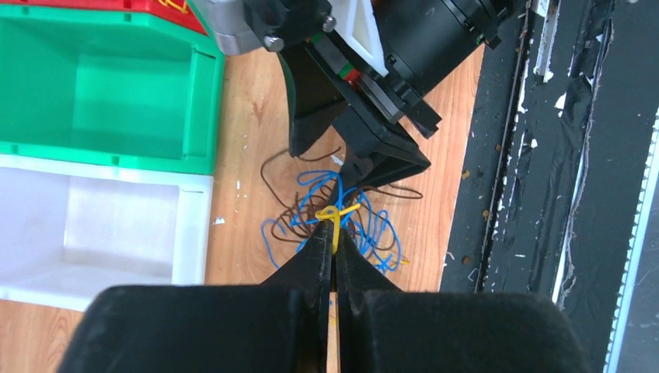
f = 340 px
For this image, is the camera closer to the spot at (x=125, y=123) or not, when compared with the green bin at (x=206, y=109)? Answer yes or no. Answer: no
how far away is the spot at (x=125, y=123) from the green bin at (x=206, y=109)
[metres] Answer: It comes to 0.111 metres.
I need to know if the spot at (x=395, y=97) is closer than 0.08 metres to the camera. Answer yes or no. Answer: no
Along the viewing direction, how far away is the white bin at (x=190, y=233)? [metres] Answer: That's 0.302 metres.
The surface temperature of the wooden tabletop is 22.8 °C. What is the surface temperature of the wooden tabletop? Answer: 22.8 °C
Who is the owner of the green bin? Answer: Cannot be determined from the photo.
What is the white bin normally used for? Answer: Storing or sorting items.
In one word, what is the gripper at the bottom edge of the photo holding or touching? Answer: Strand
